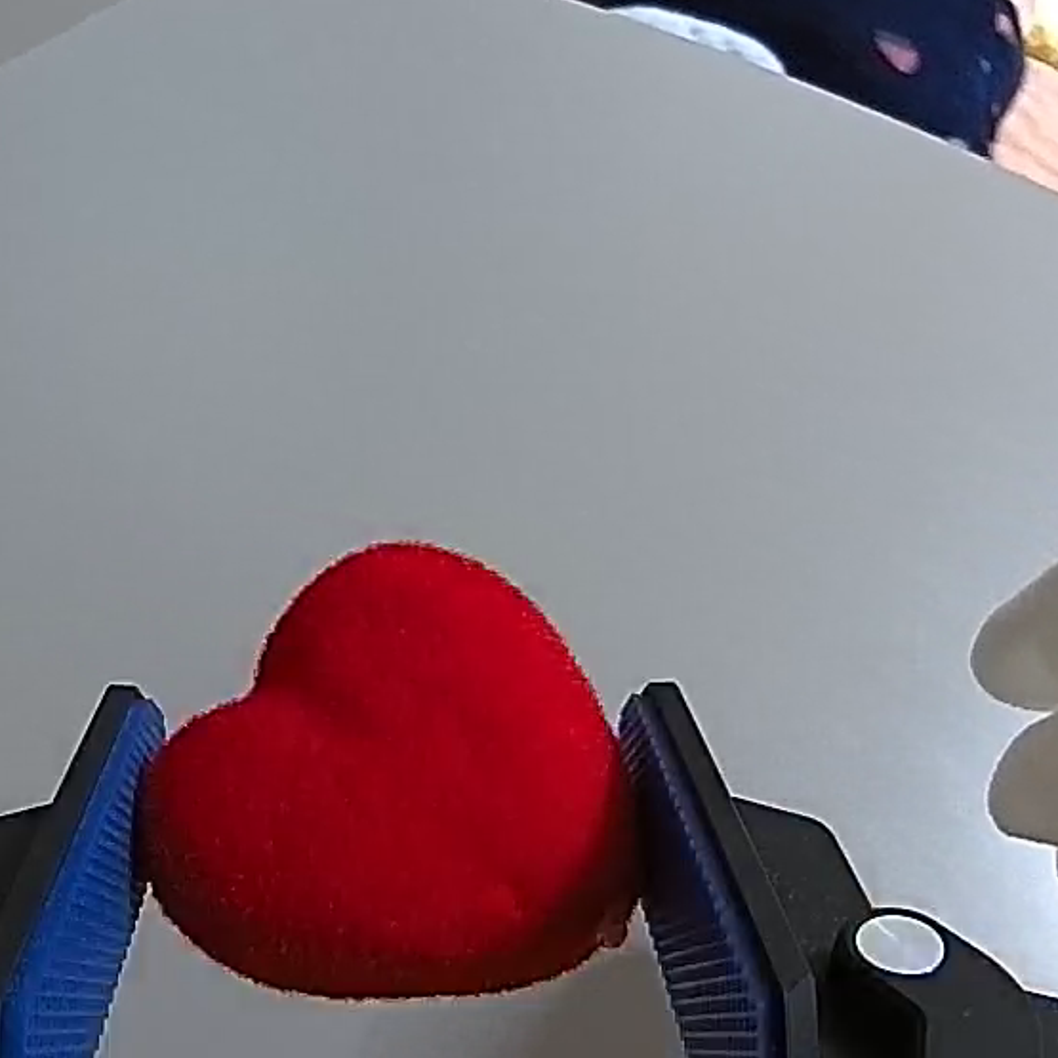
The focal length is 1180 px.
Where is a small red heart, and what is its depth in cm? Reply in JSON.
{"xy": [406, 813], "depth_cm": 9.9}
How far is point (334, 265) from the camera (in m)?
0.340
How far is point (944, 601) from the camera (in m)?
0.263
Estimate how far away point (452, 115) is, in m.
0.400
